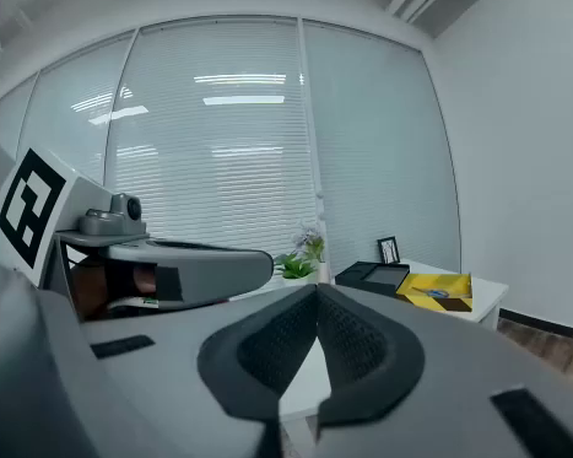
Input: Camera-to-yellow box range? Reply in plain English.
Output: It's 55.1 centimeters away.
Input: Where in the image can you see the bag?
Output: I can't find the bag in this picture.
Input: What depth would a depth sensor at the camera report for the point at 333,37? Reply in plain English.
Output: The camera is 81.5 centimeters from the point at 333,37.
